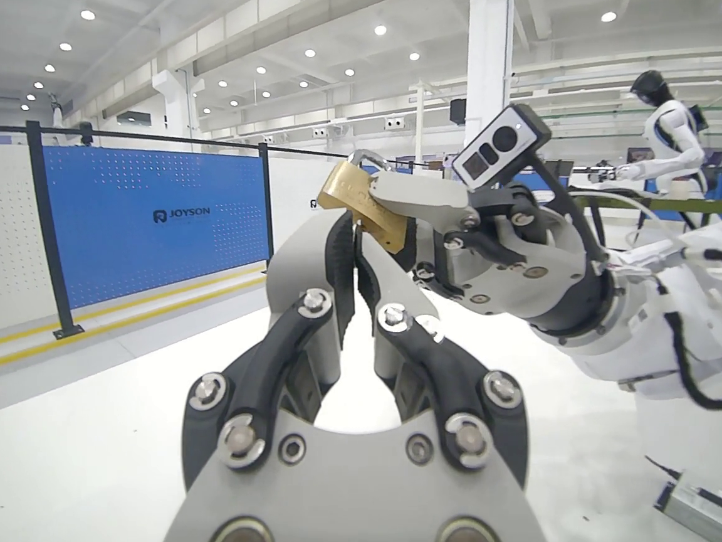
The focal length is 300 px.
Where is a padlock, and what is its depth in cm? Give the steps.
Pixel: (356, 196)
Endpoints: (327, 178), (406, 230)
Size in pixels = sqrt((406 - 327)^2 + (230 - 178)^2) = 95 px
Real size: about 4.6 cm
Distance from the camera = focal length * real size / size in pixels = 300 * 4.6 / 95 = 14.5 cm
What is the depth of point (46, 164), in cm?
146.3
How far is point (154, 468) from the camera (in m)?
0.261
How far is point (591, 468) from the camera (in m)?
0.263
